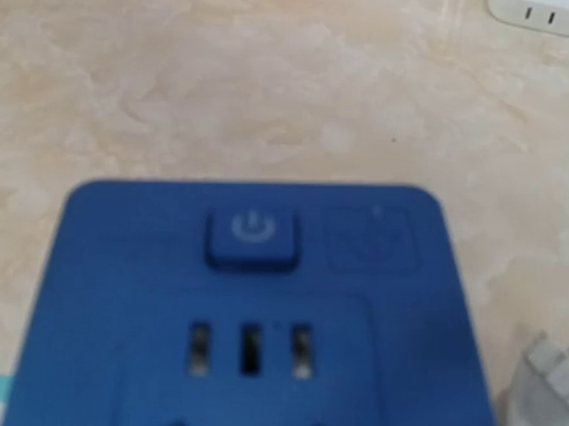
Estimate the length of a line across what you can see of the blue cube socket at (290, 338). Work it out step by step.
Physical size ≈ 5.7 cm
Edges: (27, 338), (473, 338)
Apparent size = 473 − 27 = 446 px
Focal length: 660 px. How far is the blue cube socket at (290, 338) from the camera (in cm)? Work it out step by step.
Distance = focal length × physical size / apparent size = 660 × 5.7 / 446 = 8.4 cm
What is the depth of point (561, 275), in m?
0.21
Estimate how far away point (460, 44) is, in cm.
31.4
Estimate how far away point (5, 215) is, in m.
0.22
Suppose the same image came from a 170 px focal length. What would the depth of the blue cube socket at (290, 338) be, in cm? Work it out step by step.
Distance = focal length × physical size / apparent size = 170 × 5.7 / 446 = 2.2 cm
